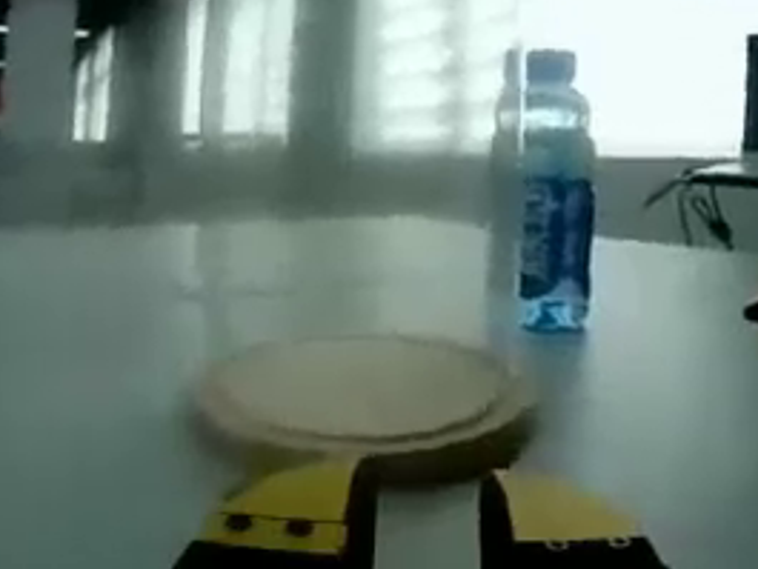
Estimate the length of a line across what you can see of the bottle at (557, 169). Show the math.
Real size ~ 21.6 cm
Endpoints: (555, 330), (559, 50)
Apparent size = sqrt((559 - 555)**2 + (330 - 50)**2) = 280 px
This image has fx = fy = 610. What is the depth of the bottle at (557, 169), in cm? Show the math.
Distance = focal length * real size / apparent size = 610 * 21.6 / 280 = 47.1 cm
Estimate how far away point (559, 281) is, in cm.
45.0
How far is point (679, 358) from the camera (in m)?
0.414
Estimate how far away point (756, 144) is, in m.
1.050
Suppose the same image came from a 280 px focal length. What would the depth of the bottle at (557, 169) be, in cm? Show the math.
Distance = focal length * real size / apparent size = 280 * 21.6 / 280 = 21.6 cm
